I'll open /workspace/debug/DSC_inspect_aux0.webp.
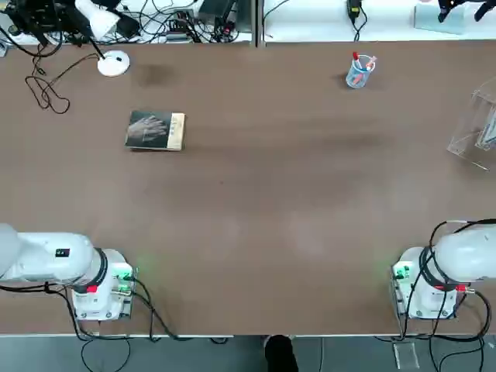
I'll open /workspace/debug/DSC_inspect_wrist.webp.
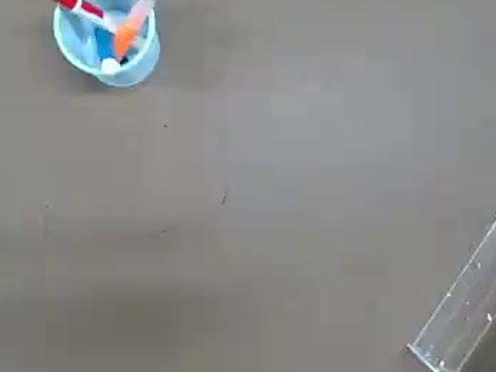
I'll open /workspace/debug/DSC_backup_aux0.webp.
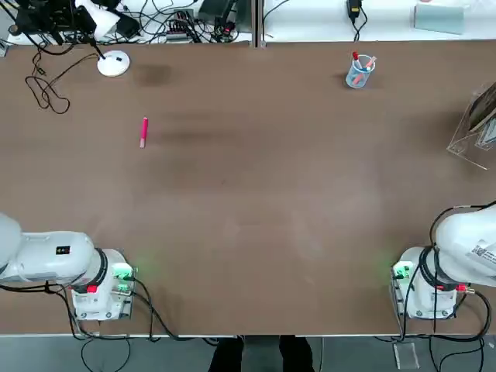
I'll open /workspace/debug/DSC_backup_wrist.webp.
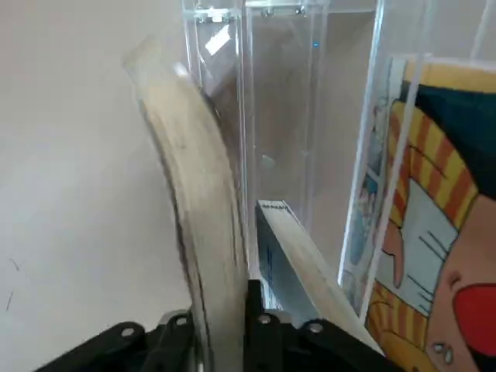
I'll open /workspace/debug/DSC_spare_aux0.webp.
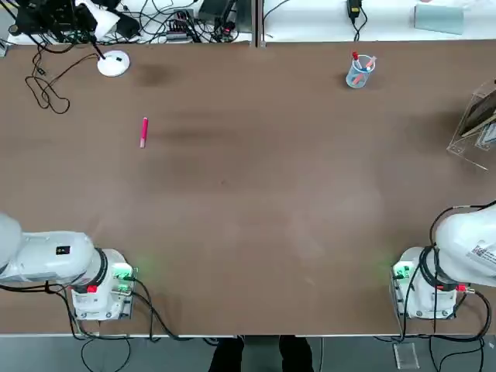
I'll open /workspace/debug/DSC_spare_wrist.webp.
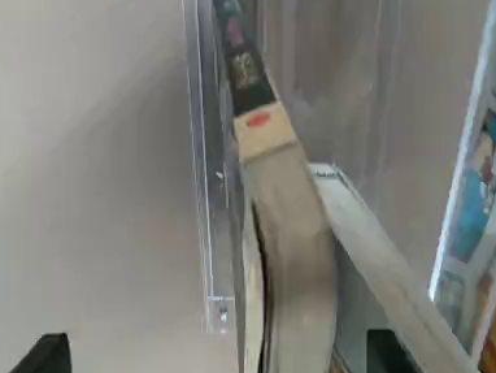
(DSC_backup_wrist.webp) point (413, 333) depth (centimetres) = 10.9
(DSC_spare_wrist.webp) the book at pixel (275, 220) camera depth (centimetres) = 10.7
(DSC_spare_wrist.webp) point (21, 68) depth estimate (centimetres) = 30.8
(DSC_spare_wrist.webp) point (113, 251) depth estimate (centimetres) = 38.1
